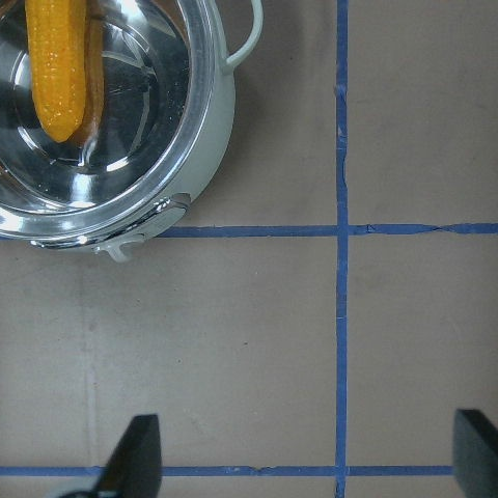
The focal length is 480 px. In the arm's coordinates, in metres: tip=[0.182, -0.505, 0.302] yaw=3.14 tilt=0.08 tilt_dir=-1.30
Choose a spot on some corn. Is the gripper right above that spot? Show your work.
Corn: at (54, 21)
Where the gripper would land: (289, 304)
Gap right in the picture: about -0.173 m
Gap up in the picture: about 0.231 m
Picture right, in the arm's axes = (cos(yaw), sin(yaw)) = (cos(3.14), sin(3.14)) = (-1.000, 0.002)
Picture up, in the arm's axes = (-sin(yaw), cos(yaw)) = (-0.002, -1.000)
Move = gap right * picture right + gap up * picture up = -0.173 * (-1.000, 0.002) + 0.231 * (-0.002, -1.000) = (0.173, -0.231) m
New position = tip + move = (0.182, -0.505) + (0.173, -0.231) = (0.355, -0.736) m
Length of the move = sqrt(0.173^2 + (-0.231)^2) = 0.289 m
Lined up (within 0.02 m)? 0.289 >= 0.02, so no
